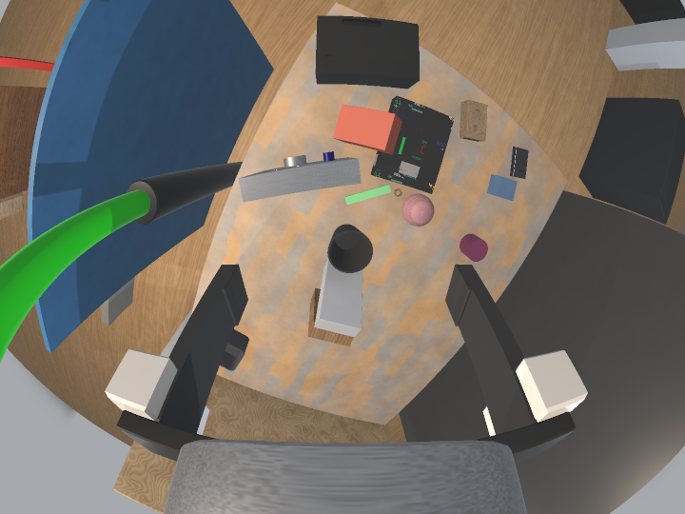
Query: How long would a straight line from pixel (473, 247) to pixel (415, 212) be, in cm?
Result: 14.8
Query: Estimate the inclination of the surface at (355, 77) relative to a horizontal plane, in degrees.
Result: 88
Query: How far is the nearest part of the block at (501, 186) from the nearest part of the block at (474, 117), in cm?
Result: 7.1
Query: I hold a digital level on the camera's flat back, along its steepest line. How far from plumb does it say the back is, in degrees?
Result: 68
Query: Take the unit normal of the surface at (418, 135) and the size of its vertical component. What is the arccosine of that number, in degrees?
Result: 0
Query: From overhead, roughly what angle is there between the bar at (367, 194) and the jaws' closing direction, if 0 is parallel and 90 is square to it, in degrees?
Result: 16
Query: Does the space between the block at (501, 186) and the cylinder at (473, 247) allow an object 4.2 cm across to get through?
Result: yes
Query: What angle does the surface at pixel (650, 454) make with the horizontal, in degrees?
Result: 90
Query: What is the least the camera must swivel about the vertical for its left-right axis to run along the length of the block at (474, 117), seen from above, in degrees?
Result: 88
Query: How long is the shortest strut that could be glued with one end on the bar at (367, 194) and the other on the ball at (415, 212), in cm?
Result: 2.8
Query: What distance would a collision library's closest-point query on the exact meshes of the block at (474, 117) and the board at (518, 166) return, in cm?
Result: 8.8
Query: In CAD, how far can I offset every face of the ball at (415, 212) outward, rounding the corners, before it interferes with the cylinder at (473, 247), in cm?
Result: 9.9
